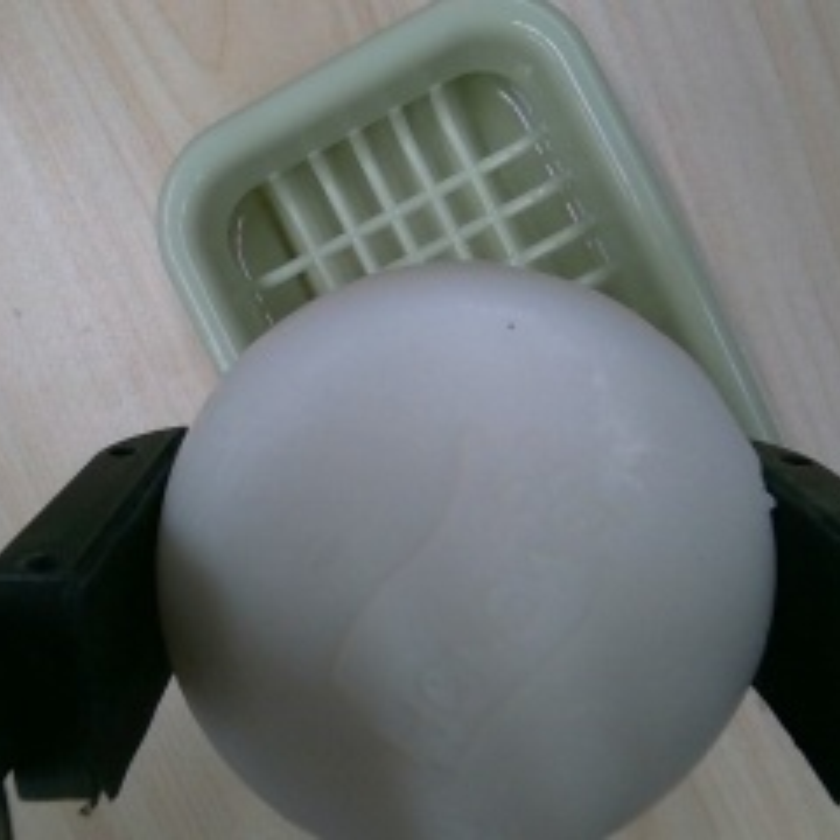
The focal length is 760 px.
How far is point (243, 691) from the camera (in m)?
0.075
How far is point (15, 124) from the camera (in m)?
0.167
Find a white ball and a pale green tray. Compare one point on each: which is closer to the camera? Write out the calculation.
White ball: at (467, 533), depth ≈ 6.9 cm
Pale green tray: at (446, 148), depth ≈ 14.9 cm
Depths: 6.9 < 14.9
Closer: white ball
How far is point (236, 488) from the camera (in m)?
0.074
